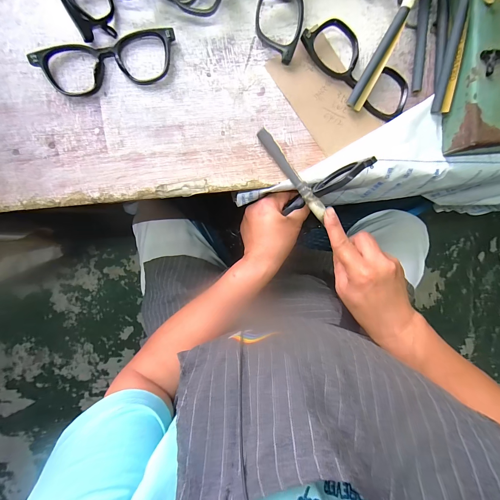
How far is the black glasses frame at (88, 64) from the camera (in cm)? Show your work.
Edges: (29, 63), (174, 36)
Physical size ~ 15.1 cm
Apparent size = sqrt((174 - 29)**2 + (63 - 36)**2) = 147 px
Focal length ~ 260 px
Distance from the camera = focal length * physical size / apparent size = 260 * 15.1 / 147 = 26.7 cm
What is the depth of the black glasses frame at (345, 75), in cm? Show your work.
Edges: (305, 29), (398, 115)
Physical size ~ 13.5 cm
Apparent size = sqrt((398 - 305)**2 + (115 - 29)**2) = 127 px
Distance from the camera = focal length * physical size / apparent size = 260 * 13.5 / 127 = 27.6 cm
